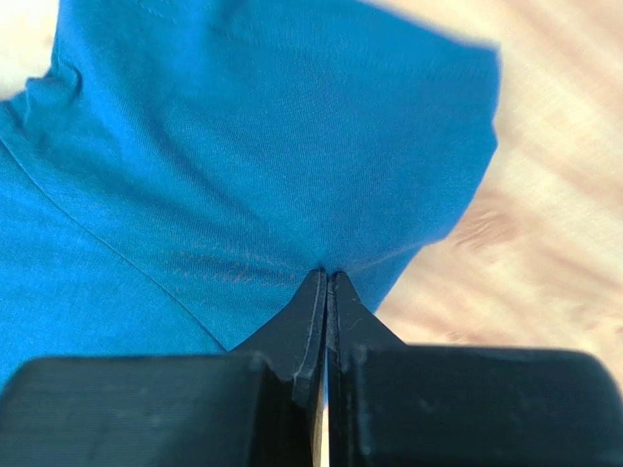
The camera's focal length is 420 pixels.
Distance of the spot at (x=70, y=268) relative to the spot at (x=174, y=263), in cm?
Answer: 4.1 cm.
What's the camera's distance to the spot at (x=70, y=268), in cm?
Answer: 16.7 cm.
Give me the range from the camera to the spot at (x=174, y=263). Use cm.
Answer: 16.7 cm.
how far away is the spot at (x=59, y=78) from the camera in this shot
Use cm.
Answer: 15.5 cm.
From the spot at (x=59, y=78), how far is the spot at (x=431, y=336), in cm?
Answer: 20.0 cm.
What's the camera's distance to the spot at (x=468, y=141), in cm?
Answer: 18.8 cm.
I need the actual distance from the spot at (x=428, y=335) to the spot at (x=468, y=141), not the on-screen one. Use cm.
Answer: 10.0 cm.
